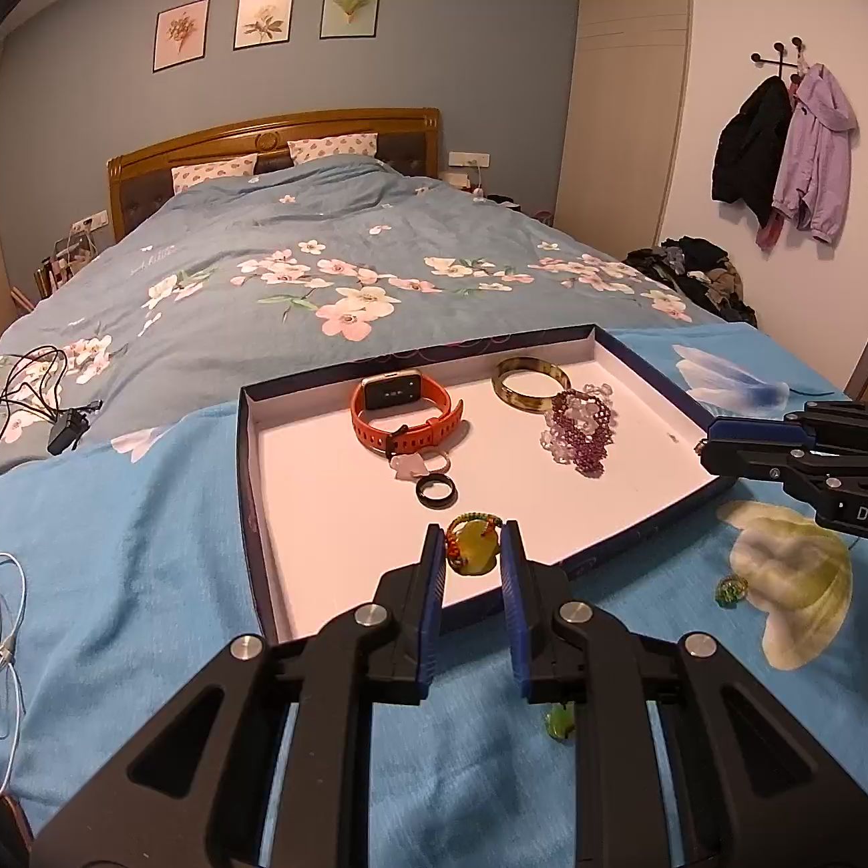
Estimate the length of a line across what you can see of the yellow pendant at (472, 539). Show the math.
Real span ≈ 2.0 cm
Edge pixels: (469, 576), (475, 512)
Span in pixels = √((475 - 469)² + (576 - 512)²) = 64 px
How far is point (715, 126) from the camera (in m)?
1.202
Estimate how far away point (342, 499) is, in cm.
22.0
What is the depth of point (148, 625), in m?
0.140
